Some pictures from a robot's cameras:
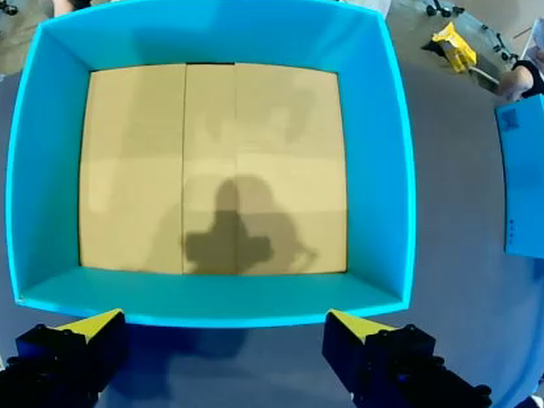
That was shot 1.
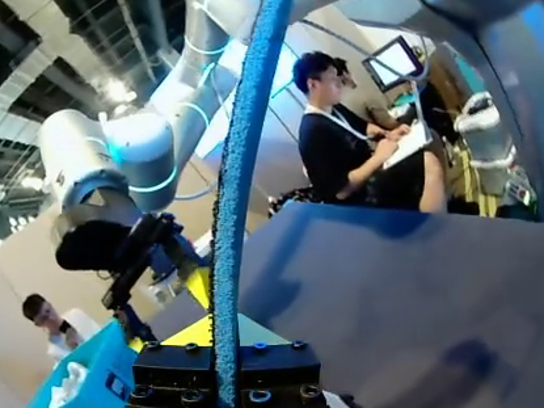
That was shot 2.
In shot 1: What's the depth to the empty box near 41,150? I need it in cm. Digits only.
21.4
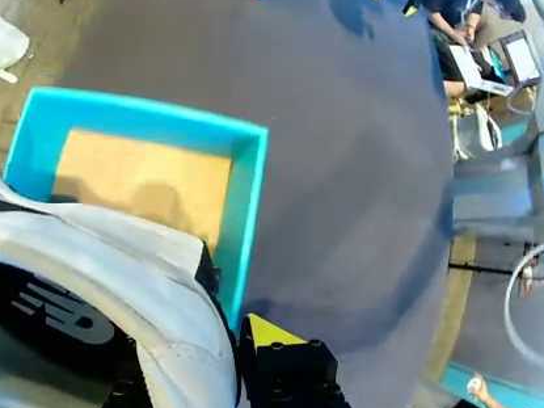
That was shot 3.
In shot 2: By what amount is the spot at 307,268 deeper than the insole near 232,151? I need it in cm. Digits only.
49.1
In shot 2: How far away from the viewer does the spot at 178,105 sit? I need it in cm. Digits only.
50.1
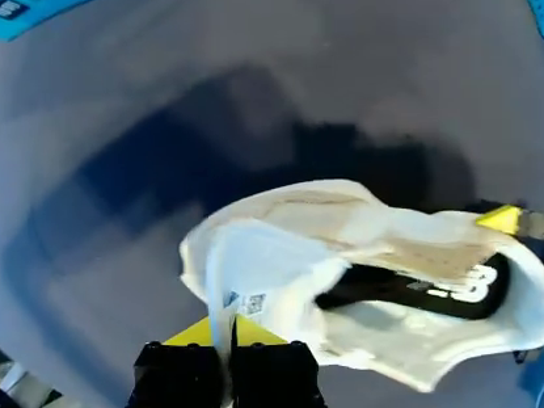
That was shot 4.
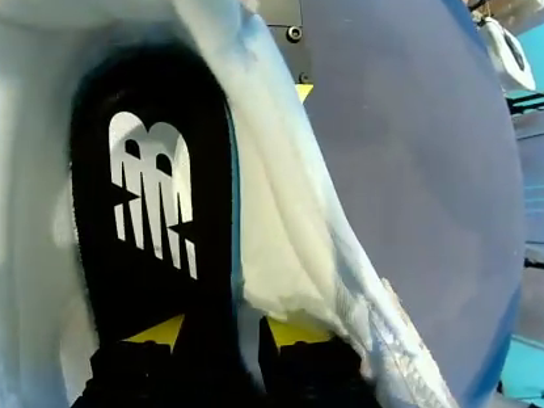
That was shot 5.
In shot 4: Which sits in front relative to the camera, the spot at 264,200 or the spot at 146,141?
spot at 264,200
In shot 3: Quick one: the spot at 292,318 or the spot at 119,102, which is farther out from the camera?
spot at 292,318
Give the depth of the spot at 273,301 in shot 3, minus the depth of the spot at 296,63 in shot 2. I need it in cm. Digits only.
-82.2
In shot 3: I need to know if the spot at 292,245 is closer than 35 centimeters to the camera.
no
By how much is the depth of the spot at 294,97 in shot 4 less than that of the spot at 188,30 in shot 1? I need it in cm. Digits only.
4.2
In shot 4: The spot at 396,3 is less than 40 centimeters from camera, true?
yes
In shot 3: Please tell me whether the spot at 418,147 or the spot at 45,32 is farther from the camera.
spot at 45,32
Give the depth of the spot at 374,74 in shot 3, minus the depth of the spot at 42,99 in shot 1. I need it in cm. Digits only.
39.9
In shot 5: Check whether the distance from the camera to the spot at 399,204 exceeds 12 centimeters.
yes
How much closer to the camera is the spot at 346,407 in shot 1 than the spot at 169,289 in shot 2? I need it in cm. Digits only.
138.3
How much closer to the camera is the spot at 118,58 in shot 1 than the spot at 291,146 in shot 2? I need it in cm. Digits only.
192.9
